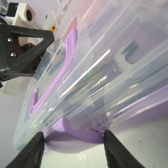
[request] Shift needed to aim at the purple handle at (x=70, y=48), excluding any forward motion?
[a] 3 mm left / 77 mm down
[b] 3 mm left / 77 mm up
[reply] b
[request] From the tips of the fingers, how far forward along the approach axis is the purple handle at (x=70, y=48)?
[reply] 20 mm.
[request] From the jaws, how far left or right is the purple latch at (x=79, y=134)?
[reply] 5 mm right.
